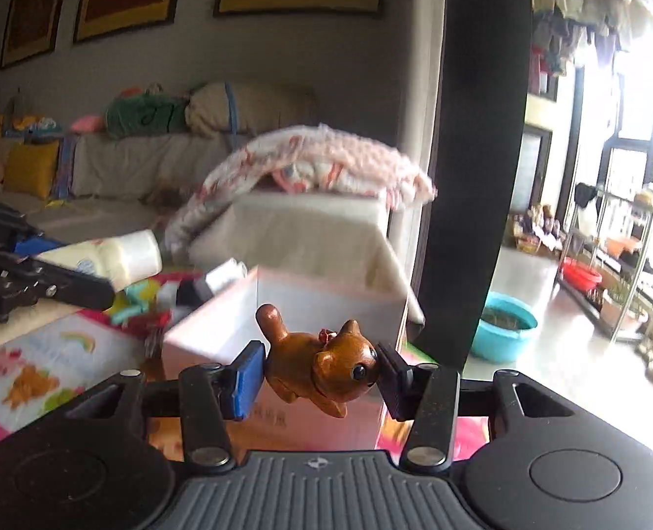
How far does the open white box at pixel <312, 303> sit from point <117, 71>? 64.1 inches.
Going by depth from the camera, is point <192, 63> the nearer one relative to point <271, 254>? Nope.
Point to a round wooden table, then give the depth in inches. Not in this picture.
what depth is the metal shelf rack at 58.9 inches.
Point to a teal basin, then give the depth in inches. <502, 334>, 49.2 inches
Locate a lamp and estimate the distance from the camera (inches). Not in this picture.
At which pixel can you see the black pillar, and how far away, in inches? <475, 126>, 35.5 inches
